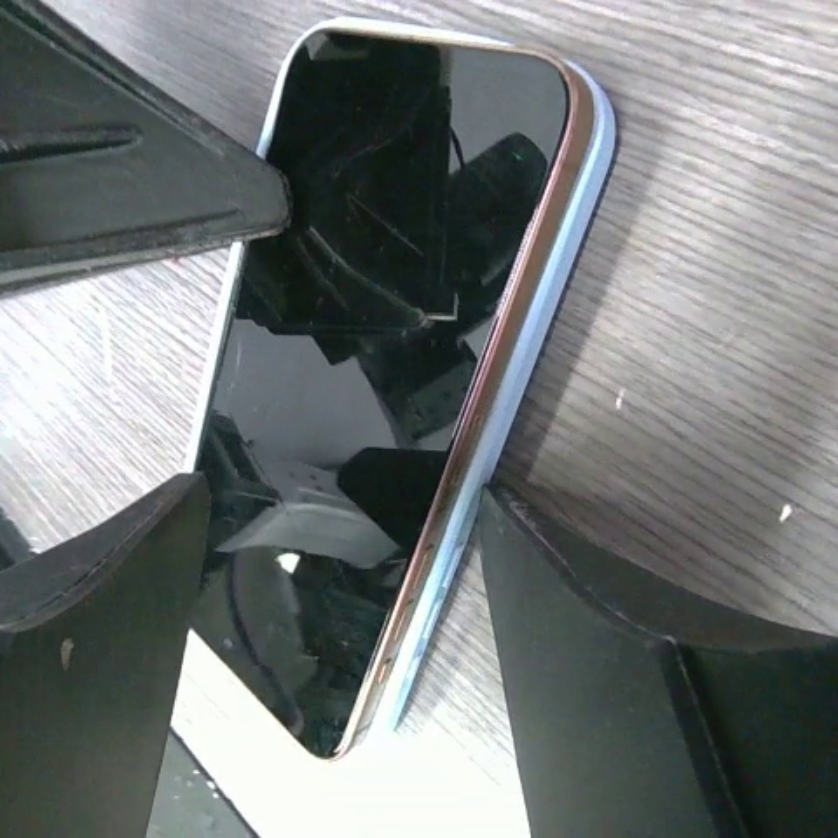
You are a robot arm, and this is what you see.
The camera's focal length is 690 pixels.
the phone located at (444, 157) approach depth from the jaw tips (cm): 4.7
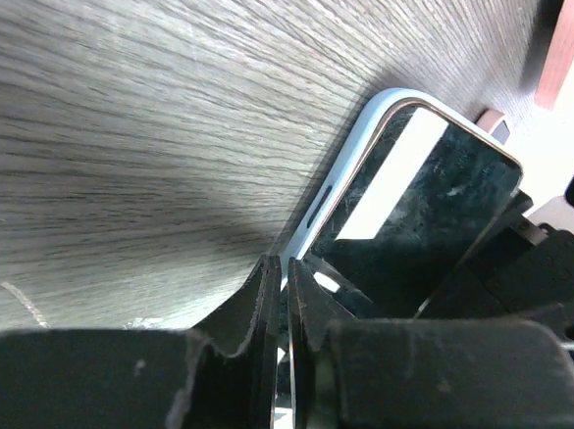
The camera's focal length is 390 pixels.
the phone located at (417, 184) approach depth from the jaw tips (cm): 3.6
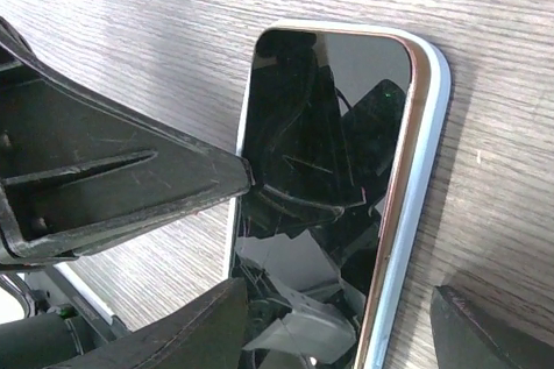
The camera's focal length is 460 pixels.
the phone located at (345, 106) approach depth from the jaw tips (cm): 4.6
